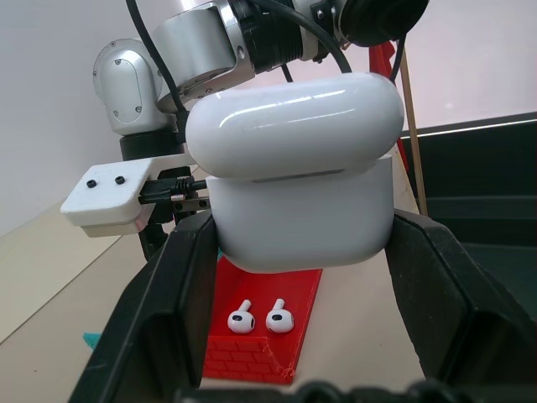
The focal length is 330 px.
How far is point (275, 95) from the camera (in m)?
0.073
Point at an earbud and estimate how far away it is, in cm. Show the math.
Pixel: (280, 322)
Endpoints: (267, 316), (292, 316)
Size in the image = 292 - 267 = 25 px
Actual size: about 1.6 cm
Distance = focal length * actual size / size in the image = 330 * 1.6 / 25 = 21.1 cm
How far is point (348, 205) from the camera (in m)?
0.084
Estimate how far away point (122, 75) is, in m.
0.224
